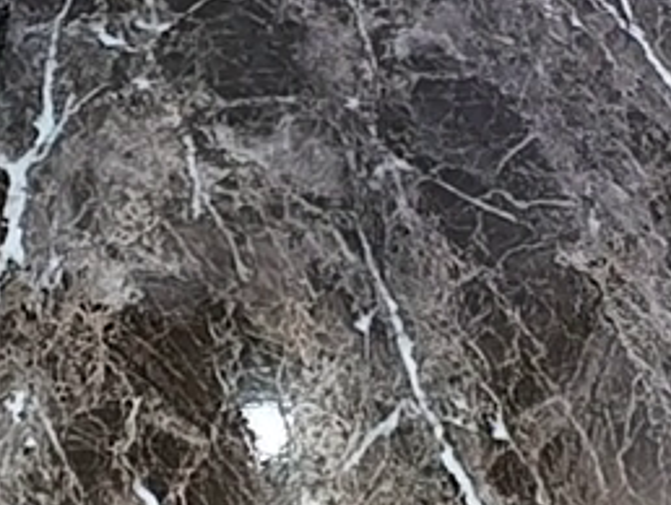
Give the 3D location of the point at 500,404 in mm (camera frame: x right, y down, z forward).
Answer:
(67, 62, 357)

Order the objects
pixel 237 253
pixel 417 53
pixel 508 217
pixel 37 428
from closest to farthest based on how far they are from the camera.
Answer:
pixel 37 428 < pixel 237 253 < pixel 508 217 < pixel 417 53

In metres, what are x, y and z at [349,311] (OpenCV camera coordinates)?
(0.006, 0.024, 0.371)

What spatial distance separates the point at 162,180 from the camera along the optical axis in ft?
1.289

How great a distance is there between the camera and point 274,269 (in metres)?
0.376

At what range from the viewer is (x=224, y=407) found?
0.338 metres

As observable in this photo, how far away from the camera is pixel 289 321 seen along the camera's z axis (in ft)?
1.193

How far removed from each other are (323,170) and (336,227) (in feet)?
0.108

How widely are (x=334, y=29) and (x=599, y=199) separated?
16.6 centimetres

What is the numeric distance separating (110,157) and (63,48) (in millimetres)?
78

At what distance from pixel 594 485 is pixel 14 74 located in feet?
1.074

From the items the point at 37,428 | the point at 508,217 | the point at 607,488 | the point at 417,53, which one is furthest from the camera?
the point at 417,53

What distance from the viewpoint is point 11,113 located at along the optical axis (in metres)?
0.401

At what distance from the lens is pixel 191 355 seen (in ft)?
1.141

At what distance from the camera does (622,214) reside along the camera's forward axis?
0.425 meters

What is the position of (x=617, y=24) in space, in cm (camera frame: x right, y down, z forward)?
(17.3, -13.2, 51.0)

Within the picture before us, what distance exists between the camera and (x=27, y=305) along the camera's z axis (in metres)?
0.346

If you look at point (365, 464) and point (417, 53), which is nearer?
point (365, 464)

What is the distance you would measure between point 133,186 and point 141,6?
0.123 m

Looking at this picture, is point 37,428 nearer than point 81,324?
Yes

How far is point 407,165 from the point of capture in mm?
421

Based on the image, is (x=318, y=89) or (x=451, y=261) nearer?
(x=451, y=261)

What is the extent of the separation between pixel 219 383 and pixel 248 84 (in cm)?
16.3
